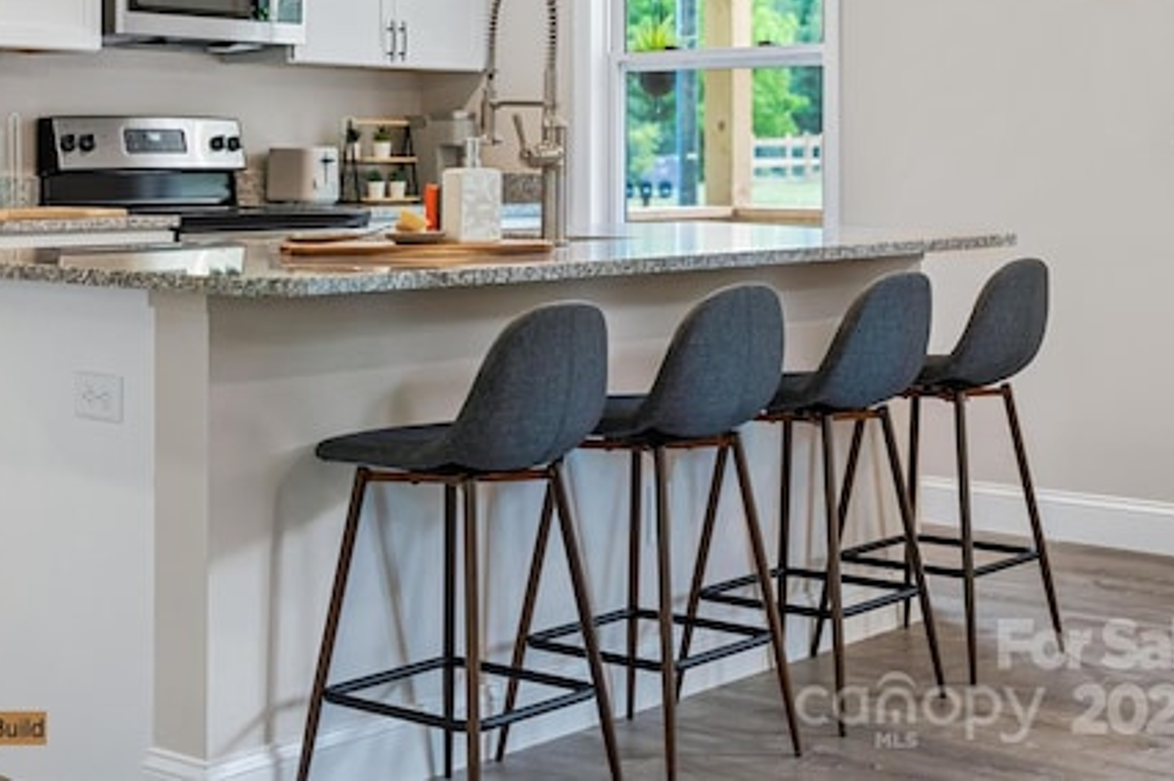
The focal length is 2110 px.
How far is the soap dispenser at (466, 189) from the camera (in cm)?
400.8
